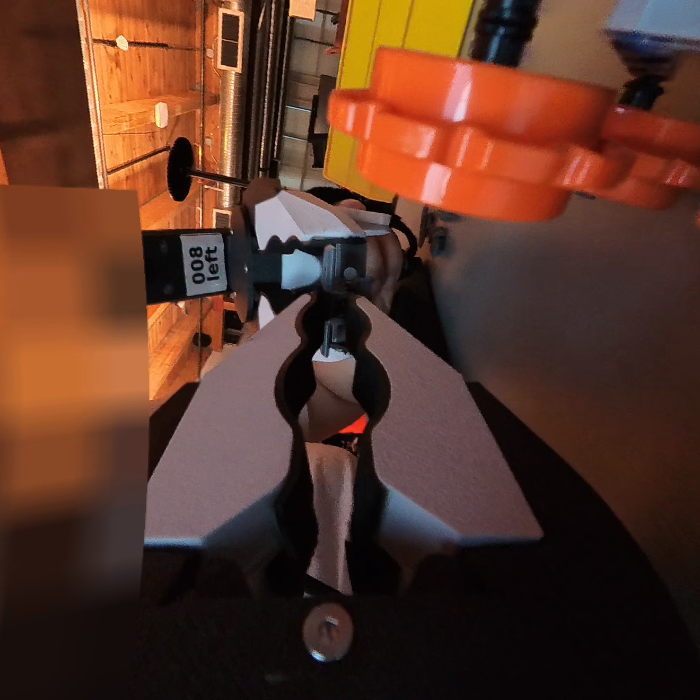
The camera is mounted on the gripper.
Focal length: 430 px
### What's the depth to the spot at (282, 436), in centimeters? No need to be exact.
The spot at (282, 436) sits about 8 cm away.

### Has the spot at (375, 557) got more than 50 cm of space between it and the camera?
no

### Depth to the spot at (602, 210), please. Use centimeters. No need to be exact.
It's 12 cm away.

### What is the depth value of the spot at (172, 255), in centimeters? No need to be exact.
I'd say 26 cm.

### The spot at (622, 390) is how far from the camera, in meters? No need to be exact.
0.10 m, roughly.

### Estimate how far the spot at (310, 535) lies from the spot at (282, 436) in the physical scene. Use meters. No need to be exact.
About 0.24 m apart.

